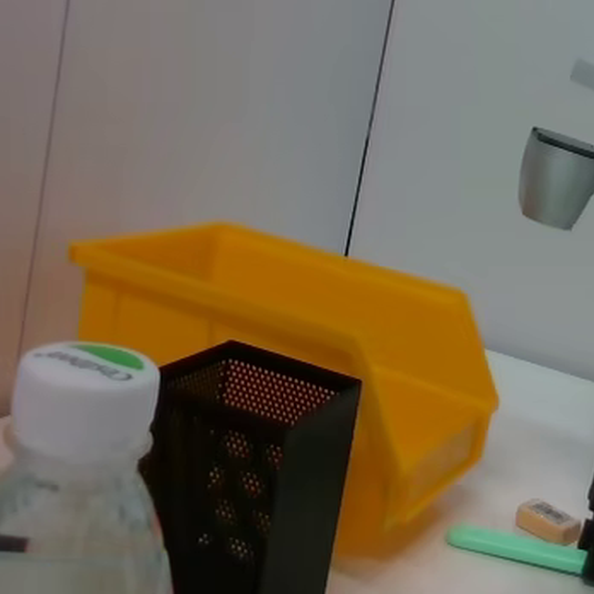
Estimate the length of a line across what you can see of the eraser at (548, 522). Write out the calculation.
True size ≈ 3.6 cm
Endpoints: (518, 510), (578, 534)
Size in the image = √((578 - 518)² + (534 - 510)²) = 65 px
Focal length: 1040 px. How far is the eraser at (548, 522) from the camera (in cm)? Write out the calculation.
Distance from the camera = focal length · true size / size in the image = 1040 · 3.6 / 65 = 57.6 cm
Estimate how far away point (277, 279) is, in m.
0.661
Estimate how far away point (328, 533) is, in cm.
46.9
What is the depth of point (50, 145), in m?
0.607
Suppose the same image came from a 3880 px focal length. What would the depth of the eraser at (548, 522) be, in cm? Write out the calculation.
Distance from the camera = focal length · true size / size in the image = 3880 · 3.6 / 65 = 214.9 cm
